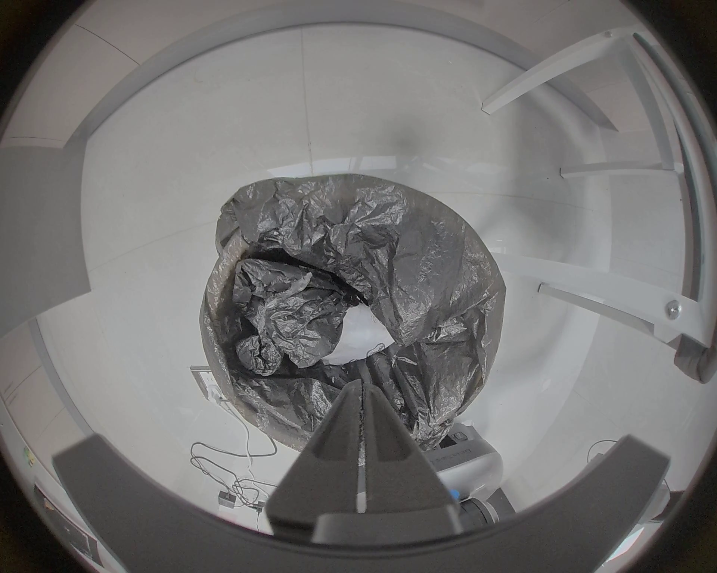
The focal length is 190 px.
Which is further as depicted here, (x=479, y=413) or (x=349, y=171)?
(x=479, y=413)

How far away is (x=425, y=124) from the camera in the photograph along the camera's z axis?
0.997 feet

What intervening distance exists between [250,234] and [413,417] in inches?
7.54

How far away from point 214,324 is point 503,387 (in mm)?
789

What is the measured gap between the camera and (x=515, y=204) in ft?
1.199

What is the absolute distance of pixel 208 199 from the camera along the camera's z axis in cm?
29.4

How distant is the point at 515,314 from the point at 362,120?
0.601 m

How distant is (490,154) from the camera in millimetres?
329

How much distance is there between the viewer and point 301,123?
0.924 ft

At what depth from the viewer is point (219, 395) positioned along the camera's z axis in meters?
0.386

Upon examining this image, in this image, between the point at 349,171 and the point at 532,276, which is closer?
the point at 349,171

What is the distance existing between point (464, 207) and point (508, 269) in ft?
0.662

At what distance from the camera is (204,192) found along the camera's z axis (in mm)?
289

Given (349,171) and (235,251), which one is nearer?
(235,251)

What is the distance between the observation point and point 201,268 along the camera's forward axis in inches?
12.69

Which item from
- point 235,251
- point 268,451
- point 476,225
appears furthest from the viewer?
point 268,451

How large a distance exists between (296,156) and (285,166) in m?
0.028

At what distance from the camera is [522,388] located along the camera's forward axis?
54.5 centimetres

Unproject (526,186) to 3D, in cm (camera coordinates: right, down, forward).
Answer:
(42.3, -25.5, 35.5)

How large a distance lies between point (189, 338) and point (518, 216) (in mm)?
840

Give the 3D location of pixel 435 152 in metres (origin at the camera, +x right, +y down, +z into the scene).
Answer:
(0.151, -0.269, 0.321)

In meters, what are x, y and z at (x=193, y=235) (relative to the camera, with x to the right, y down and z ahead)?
(-0.333, -0.103, 0.306)

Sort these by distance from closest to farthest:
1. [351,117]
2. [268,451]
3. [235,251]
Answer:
[235,251]
[351,117]
[268,451]
